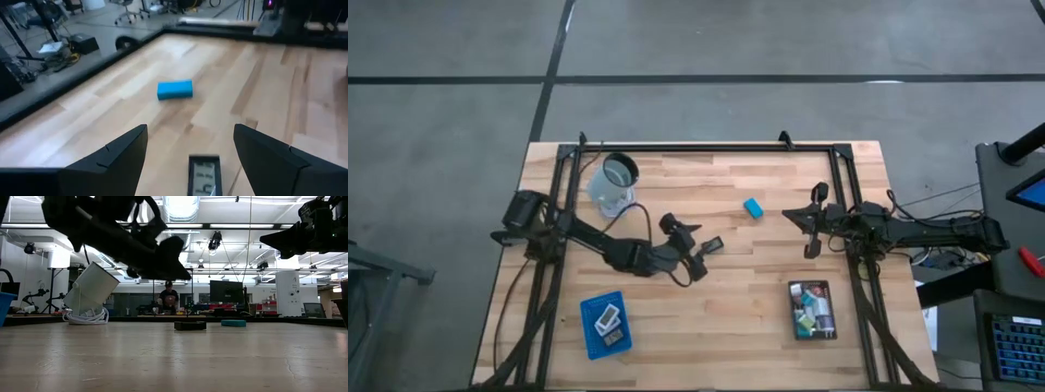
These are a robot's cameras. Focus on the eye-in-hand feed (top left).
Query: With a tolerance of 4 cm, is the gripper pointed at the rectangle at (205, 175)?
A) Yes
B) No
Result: B
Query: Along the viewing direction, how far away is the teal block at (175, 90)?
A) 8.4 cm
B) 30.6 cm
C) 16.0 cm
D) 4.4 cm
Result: B
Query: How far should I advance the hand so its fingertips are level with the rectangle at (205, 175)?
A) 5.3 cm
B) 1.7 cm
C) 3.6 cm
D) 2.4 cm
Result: A
